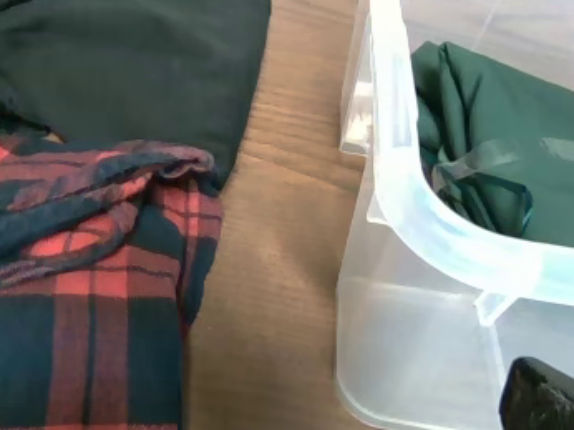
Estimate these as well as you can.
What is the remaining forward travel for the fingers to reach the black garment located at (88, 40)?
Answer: ~255 mm.
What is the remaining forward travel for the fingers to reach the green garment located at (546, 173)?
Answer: ~161 mm.
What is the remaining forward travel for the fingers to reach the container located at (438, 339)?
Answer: ~64 mm.
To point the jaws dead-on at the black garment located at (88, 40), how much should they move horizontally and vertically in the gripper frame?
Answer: Left: 86 mm, up: 16 mm.
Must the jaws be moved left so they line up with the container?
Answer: No.
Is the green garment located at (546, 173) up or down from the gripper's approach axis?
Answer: Down.
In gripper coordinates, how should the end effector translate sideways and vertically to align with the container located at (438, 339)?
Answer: Right: 66 mm, down: 44 mm.
